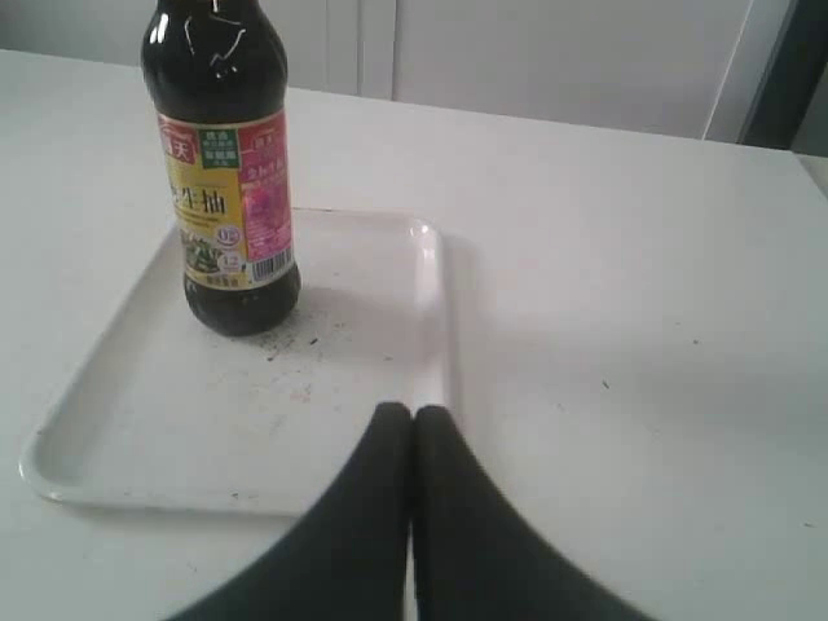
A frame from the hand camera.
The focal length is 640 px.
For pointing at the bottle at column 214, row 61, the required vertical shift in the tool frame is up.
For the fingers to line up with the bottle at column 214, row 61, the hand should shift 0.09 meters left.
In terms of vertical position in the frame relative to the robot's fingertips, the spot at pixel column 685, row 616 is further down.
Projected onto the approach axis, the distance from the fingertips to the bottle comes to 0.20 meters.
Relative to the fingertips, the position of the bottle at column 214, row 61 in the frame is higher.
